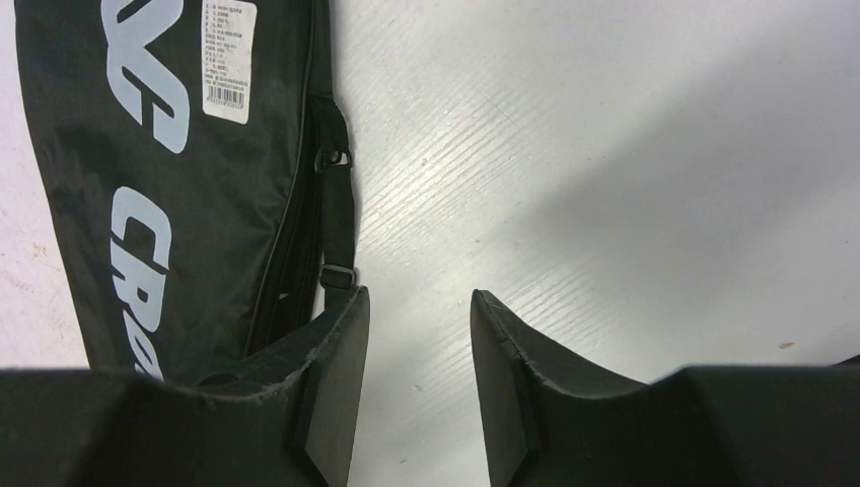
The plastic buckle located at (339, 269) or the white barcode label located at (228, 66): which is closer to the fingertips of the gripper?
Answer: The plastic buckle.
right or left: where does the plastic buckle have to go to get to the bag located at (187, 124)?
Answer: Left.
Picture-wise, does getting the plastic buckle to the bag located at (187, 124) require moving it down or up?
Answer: Up.
